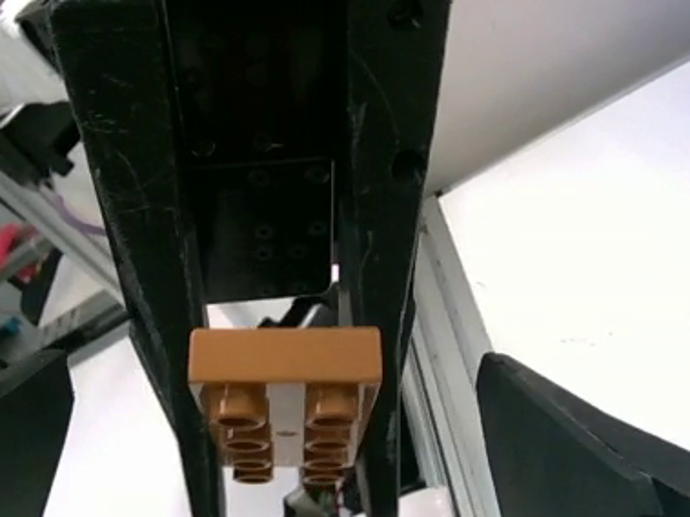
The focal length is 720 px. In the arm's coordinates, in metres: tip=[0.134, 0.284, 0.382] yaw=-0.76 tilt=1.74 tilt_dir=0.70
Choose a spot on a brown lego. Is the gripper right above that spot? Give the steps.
Brown lego: at (286, 395)
Where the gripper would land: below the image
Offset right in the image ≈ 0.012 m
Offset up in the image ≈ -0.023 m, ignoring height (the point only appears above the landing spot because of the viewpoint)
Image right, in the arm's axes = (cos(yaw), sin(yaw)) = (cos(-0.76), sin(-0.76)) = (0.725, -0.689)
Image up, in the arm's axes = (-sin(yaw), cos(yaw)) = (0.689, 0.725)
Move = offset right × image right + offset up × image up = 0.012 × (0.725, -0.689) + (-0.023) × (0.689, 0.725) = (-0.007, -0.025) m
New position = tip + move = (0.134, 0.284) + (-0.007, -0.025) = (0.127, 0.259) m
Distance to move = √((-0.007)² + (-0.025)²) = 0.026 m
Lined up (within 0.02 m)? 0.026 ≥ 0.02, so no
